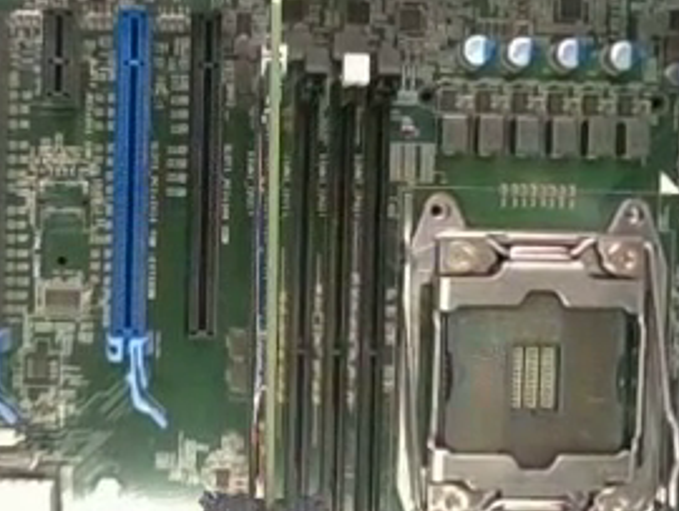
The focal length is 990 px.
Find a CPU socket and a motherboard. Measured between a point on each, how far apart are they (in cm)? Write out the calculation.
CPU socket: at (534, 388), depth ≈ 28.1 cm
Motherboard: at (393, 207), depth ≈ 28.1 cm
Gap in the image plane ≈ 6.5 cm
Depth gap = 28.1 − 28.1 = 0.0 cm
Total distance = √(gap in the image plane² + depth gap²) = √(6.5² + 0.0²) = 6.5 cm
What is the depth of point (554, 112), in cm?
28.2
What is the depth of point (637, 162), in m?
0.28
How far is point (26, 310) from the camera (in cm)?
28.1
